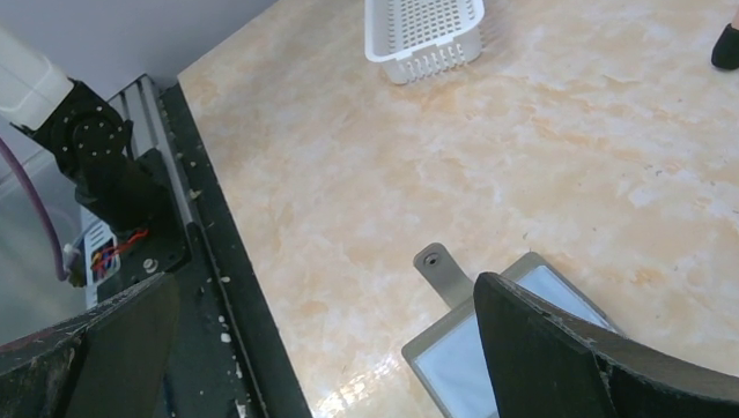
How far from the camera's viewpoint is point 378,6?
1.676ft

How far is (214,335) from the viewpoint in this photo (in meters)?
0.379

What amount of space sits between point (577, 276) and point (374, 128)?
22.0 cm

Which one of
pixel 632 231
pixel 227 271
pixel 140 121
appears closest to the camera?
pixel 632 231

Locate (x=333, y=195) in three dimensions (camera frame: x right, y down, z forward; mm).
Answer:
(-31, -11, 419)

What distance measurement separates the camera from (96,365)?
0.306 ft

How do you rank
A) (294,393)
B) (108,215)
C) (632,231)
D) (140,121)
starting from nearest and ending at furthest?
(632,231)
(294,393)
(108,215)
(140,121)

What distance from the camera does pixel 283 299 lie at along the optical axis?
37.7cm

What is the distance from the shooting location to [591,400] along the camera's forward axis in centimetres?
8.5

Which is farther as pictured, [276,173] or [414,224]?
[276,173]

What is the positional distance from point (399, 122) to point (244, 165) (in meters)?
0.163

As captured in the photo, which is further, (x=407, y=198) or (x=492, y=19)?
(x=492, y=19)

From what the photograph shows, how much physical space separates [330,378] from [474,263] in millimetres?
120

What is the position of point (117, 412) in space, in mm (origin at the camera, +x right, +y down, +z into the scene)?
(-54, 43, 102)

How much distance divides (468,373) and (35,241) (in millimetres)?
538

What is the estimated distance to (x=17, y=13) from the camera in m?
0.599

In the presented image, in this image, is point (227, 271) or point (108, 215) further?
point (108, 215)

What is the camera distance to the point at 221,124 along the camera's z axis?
558 millimetres

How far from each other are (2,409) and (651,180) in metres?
0.340

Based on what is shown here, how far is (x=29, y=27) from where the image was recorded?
0.613 metres

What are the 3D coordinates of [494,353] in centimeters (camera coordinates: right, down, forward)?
(3.3, 3.8, 13.4)

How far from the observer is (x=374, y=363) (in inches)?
12.51

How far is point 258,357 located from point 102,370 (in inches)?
10.86
